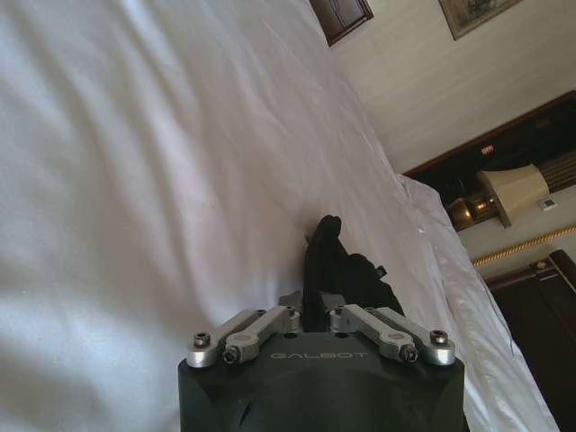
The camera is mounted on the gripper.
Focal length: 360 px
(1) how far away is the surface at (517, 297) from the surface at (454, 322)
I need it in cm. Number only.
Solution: 127.2
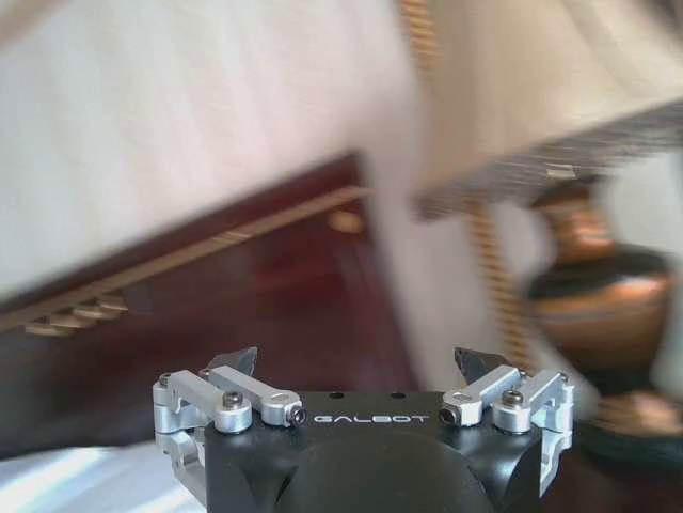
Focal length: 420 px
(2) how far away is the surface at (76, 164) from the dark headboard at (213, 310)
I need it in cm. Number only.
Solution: 69.3
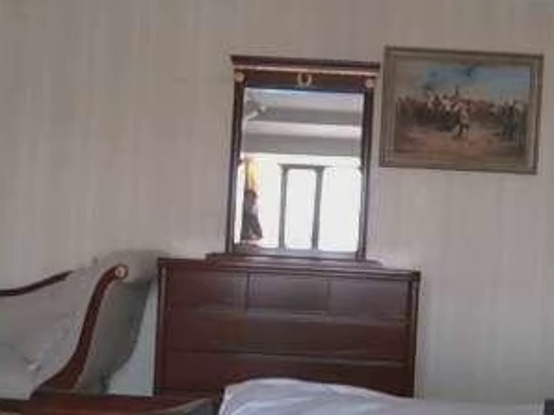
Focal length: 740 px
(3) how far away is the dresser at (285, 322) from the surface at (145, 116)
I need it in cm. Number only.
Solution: 129.6
